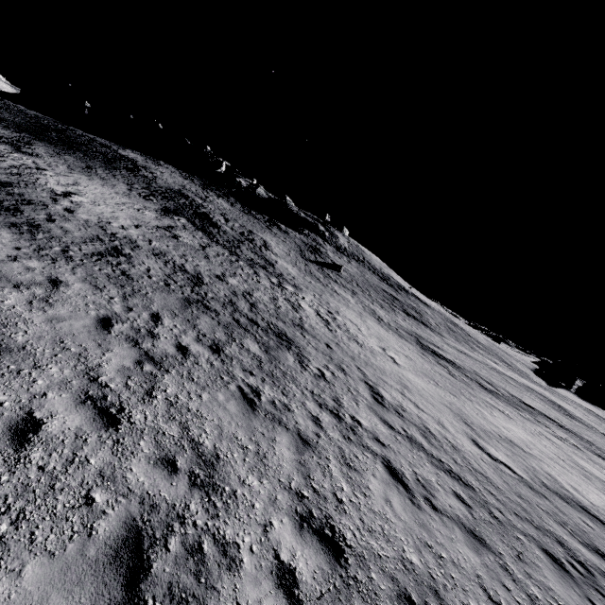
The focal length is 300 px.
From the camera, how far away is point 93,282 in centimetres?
959

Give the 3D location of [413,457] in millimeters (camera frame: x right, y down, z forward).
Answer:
(3153, 4387, 8586)

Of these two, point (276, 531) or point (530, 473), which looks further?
point (530, 473)

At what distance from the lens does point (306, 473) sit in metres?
5.96

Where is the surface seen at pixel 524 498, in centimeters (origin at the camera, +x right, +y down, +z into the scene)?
(687, 608, 938)

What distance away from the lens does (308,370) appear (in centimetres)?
1098

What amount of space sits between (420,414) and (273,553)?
31.0ft

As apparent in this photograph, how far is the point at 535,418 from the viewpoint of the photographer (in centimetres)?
2305

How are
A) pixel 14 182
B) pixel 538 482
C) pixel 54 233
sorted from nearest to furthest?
1. pixel 538 482
2. pixel 54 233
3. pixel 14 182

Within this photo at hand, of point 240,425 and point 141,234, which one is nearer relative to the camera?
point 240,425

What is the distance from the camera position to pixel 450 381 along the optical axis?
20.9 meters

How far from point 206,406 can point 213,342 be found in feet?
10.8

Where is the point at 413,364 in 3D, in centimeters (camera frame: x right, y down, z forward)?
(751, 419, 2045)

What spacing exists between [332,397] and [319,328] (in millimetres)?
7620

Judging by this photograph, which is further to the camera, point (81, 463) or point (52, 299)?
point (52, 299)

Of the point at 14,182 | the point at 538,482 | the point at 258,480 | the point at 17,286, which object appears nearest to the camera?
the point at 258,480

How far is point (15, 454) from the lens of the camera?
385 cm

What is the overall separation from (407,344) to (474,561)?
21.2 m

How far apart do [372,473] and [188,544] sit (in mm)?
4510

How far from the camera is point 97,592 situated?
303 cm

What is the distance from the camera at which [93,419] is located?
485 cm

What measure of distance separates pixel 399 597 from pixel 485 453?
904 centimetres

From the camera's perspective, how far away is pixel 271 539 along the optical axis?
437 centimetres
